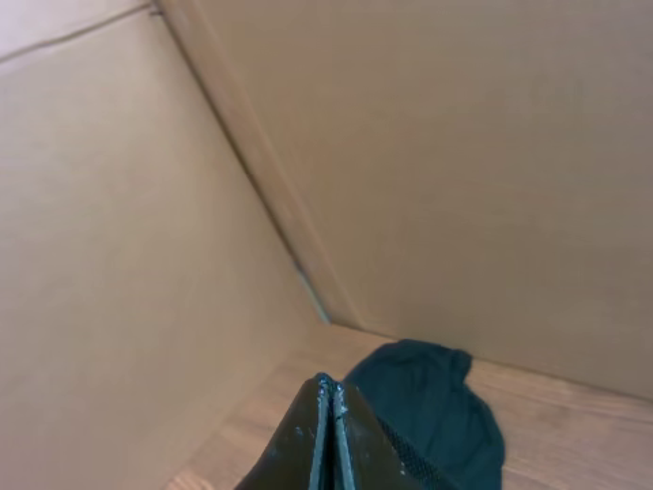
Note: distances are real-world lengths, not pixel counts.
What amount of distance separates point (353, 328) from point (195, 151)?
0.451 meters

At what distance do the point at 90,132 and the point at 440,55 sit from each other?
17.87 inches

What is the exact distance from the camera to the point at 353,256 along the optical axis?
73.7 centimetres

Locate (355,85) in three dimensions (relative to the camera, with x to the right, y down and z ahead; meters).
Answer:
(0.034, -0.186, 0.513)

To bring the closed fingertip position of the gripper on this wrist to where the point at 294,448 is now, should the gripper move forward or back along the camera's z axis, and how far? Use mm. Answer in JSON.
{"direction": "back", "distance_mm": 31}

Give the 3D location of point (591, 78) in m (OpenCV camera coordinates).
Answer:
(0.227, -0.143, 0.373)

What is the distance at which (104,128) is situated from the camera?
0.600m

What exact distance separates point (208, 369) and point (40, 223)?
34.7cm

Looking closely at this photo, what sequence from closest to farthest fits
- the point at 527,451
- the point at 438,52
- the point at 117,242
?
the point at 438,52
the point at 527,451
the point at 117,242

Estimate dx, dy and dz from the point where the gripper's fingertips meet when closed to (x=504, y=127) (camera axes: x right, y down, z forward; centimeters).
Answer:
(18.0, -15.3, 34.9)

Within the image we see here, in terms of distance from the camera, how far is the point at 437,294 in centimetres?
67.4

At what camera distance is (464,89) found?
44.3cm

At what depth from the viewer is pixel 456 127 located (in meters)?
0.475

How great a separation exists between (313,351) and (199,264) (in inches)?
11.61

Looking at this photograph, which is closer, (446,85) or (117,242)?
(446,85)

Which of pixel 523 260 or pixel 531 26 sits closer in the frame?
pixel 531 26

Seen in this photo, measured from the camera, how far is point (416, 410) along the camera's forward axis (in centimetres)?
66.3

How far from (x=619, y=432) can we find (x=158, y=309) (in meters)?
0.654

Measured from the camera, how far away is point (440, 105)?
1.540 ft

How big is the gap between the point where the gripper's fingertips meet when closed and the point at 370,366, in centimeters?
69.4

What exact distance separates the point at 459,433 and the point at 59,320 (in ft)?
1.834

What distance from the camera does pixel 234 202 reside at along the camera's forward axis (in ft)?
2.505

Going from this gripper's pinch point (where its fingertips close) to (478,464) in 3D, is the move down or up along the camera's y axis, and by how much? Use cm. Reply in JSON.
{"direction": "down", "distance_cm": 24.9}

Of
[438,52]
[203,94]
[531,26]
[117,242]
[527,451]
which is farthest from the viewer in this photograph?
[203,94]

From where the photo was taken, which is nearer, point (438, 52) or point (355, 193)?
point (438, 52)

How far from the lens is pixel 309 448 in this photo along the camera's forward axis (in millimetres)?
65

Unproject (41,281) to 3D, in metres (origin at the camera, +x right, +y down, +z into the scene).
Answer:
(-0.360, 0.046, 0.561)
